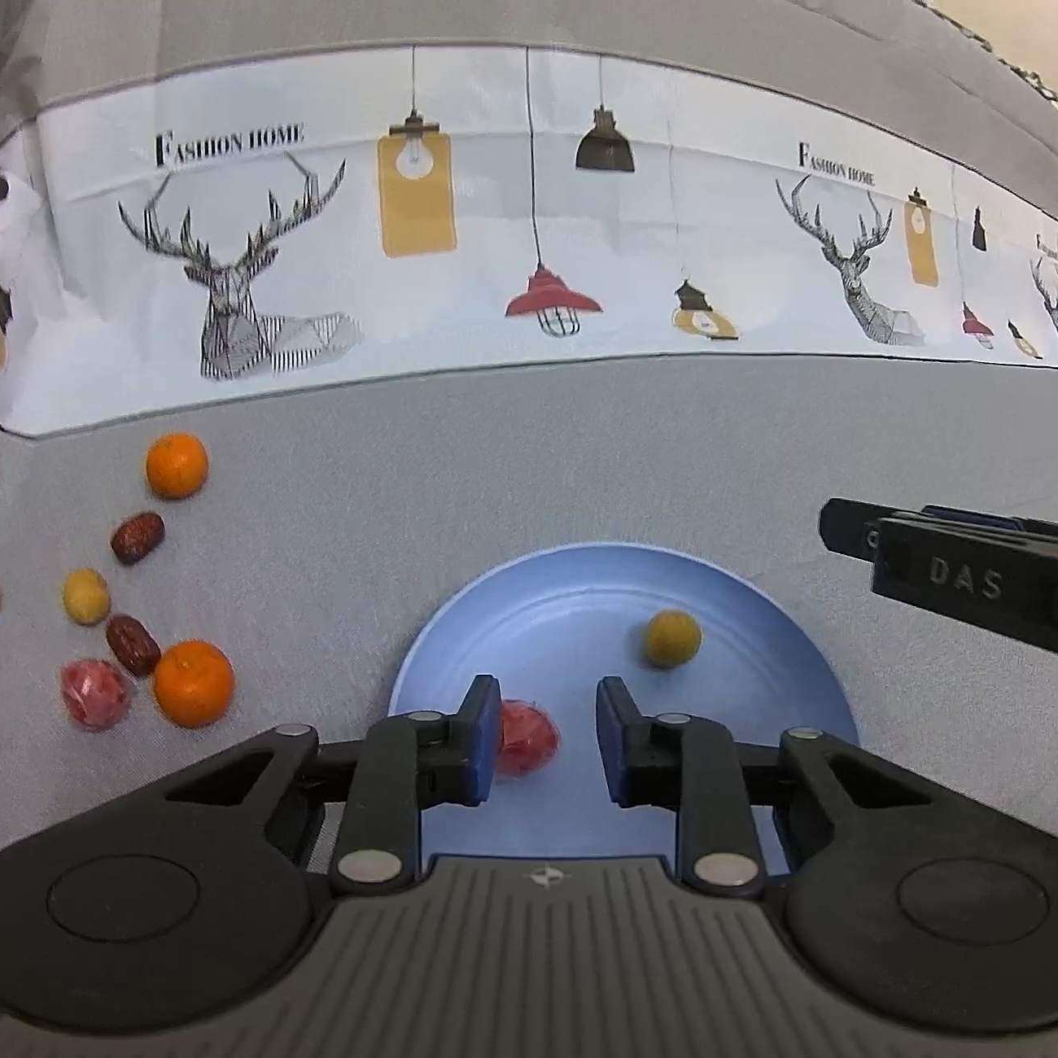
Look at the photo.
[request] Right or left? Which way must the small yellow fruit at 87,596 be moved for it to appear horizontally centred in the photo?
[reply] right
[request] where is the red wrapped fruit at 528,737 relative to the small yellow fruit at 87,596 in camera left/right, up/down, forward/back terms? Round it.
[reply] right by 21 centimeters, down by 5 centimeters and back by 1 centimeter
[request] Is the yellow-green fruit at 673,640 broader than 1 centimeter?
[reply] yes
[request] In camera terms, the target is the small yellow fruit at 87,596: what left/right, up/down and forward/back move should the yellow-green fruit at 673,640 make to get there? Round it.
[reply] left by 28 centimeters, up by 2 centimeters and back by 4 centimeters
